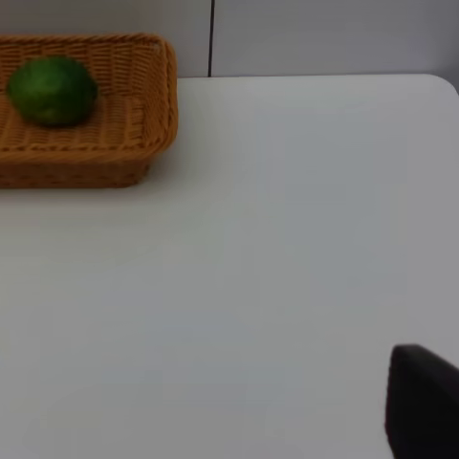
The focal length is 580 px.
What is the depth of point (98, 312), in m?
0.457
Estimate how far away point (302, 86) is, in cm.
67.8
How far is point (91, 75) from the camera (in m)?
0.655
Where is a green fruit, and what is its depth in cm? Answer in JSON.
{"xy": [52, 90], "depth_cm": 57.1}
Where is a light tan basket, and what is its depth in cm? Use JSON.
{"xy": [10, 163], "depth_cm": 49.8}
